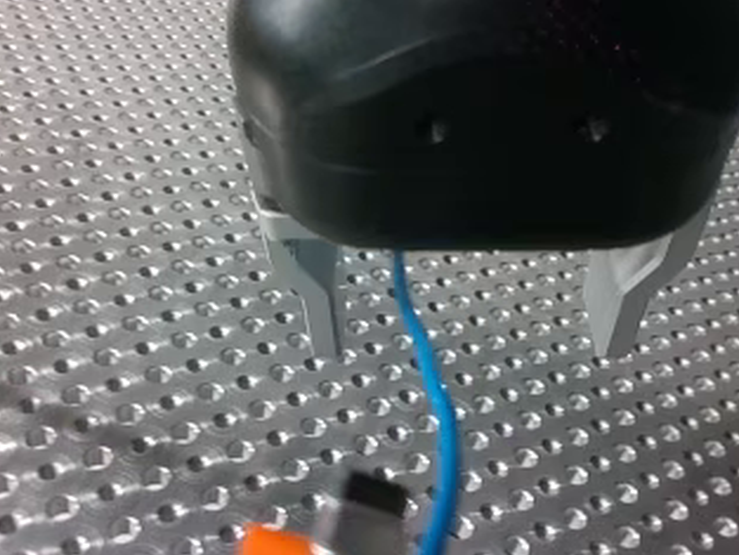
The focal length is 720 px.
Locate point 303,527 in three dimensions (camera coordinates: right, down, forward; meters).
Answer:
(-0.021, 0.081, 0.233)

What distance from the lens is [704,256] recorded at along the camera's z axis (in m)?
0.425

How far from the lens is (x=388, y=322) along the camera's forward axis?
32.4 centimetres

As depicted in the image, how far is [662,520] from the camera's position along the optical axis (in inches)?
10.41

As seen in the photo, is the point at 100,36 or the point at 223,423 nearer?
the point at 223,423

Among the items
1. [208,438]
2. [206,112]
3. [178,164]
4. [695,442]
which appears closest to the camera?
[208,438]

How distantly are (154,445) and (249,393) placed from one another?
4.0cm

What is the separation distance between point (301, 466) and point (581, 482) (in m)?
0.110

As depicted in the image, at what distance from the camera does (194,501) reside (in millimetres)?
234

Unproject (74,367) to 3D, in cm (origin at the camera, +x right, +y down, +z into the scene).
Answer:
(-10.6, 3.3, 26.7)

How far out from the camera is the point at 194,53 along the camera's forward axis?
0.487 m

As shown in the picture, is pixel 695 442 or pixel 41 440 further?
pixel 695 442

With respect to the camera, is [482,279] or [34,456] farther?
[482,279]

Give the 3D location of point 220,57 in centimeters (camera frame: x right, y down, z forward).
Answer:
(-9.8, -14.6, 48.9)

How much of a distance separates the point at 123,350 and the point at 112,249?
2.42 inches

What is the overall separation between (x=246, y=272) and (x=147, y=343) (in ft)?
0.196

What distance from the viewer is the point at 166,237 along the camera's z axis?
13.14 inches

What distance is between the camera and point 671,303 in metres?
0.378

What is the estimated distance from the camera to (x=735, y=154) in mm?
558

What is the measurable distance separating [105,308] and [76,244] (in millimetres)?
42

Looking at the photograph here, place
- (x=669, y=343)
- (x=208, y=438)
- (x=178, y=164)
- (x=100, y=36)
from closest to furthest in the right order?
1. (x=208, y=438)
2. (x=669, y=343)
3. (x=178, y=164)
4. (x=100, y=36)

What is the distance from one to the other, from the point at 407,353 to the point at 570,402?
0.240 feet

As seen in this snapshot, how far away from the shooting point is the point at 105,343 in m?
0.278
